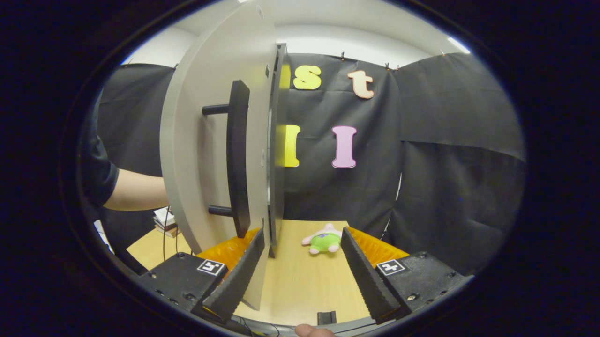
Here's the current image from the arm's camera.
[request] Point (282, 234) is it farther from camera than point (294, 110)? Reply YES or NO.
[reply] NO
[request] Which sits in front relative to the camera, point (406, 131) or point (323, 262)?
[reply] Point (323, 262)
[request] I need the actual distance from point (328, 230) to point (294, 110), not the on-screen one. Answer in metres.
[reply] 0.858 m
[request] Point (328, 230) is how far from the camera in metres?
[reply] 0.654 m
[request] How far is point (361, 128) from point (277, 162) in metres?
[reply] 0.704 m
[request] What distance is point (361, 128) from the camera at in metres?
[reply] 0.918 m
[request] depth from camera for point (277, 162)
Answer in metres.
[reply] 0.500 m
